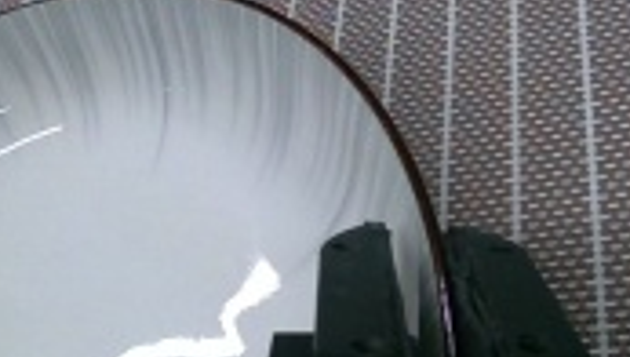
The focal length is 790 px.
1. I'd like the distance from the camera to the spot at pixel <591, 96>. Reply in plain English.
I'd estimate 13.9 centimeters.
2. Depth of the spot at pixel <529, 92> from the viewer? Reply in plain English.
Estimated at 14.5 centimeters.
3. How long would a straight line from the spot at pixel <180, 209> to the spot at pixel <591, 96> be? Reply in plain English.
~7.8 centimeters
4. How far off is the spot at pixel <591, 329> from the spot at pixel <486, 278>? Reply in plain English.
Somewhere around 4.1 centimeters.
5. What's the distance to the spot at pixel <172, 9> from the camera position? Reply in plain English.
Estimated at 14.7 centimeters.
